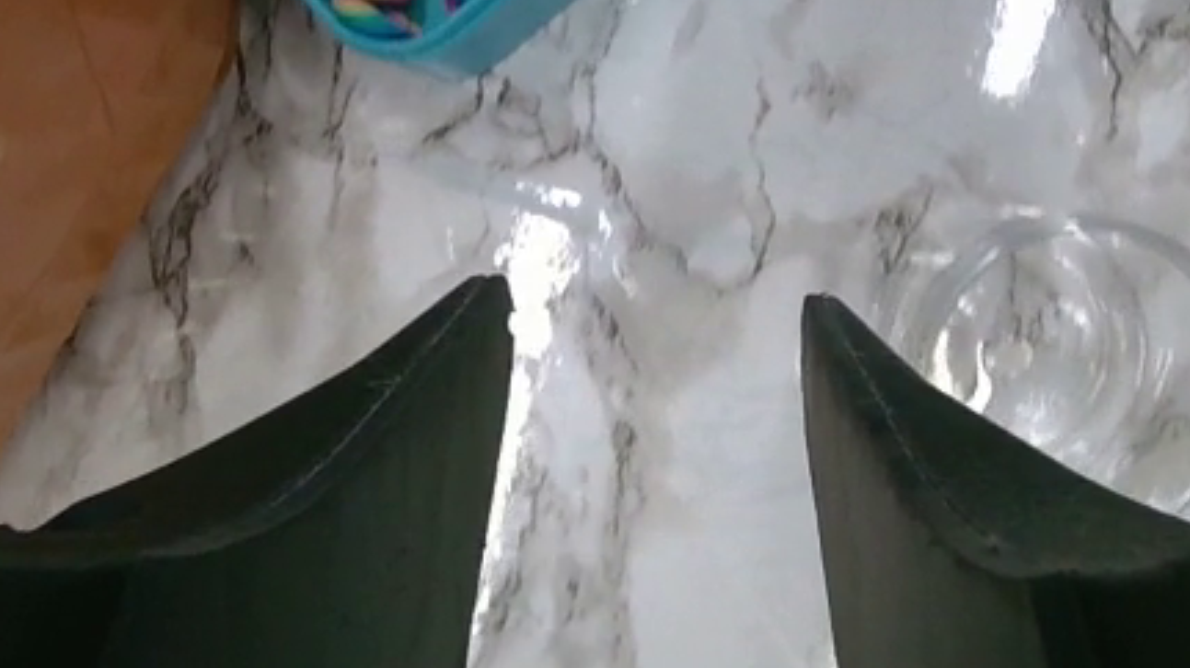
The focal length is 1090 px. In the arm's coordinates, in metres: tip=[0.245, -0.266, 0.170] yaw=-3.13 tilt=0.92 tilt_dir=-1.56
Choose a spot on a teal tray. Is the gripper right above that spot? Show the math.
Teal tray: at (517, 12)
Spot straight below the gripper: (677, 275)
Gap right in the picture ≈ -0.039 m
Gap up in the picture ≈ 0.066 m
Picture right, in the arm's axes = (cos(yaw), sin(yaw)) = (cos(-3.13), sin(-3.13)) = (-1.000, -0.012)
Picture up, in the arm's axes = (-sin(yaw), cos(yaw)) = (0.012, -1.000)
Move = gap right · picture right + gap up · picture up = -0.039 · (-1.000, -0.012) + 0.066 · (0.012, -1.000) = (0.040, -0.066) m
Goal = tip + move = (0.245, -0.266) + (0.040, -0.066) = (0.285, -0.332) m
Length of the move = √(0.040² + (-0.066)²) = 0.077 m
Lined up (within 0.02 m)? 0.077 ≥ 0.02, so no
